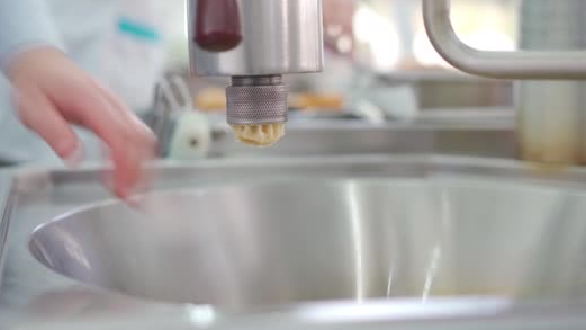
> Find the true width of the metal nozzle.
3.9 centimeters
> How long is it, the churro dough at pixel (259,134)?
3.3 centimeters
